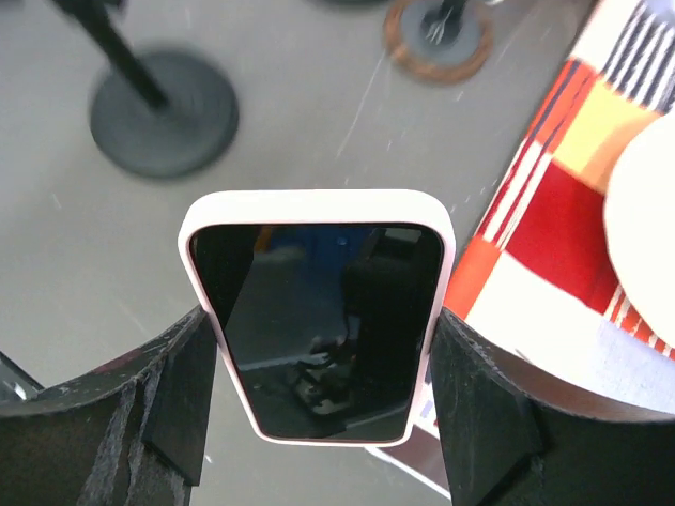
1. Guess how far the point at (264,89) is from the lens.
346 mm
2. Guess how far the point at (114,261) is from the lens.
308 mm
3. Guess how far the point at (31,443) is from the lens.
52 mm
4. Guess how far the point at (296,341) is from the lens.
143 mm
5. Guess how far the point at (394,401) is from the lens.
170 mm
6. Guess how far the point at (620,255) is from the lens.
295 mm
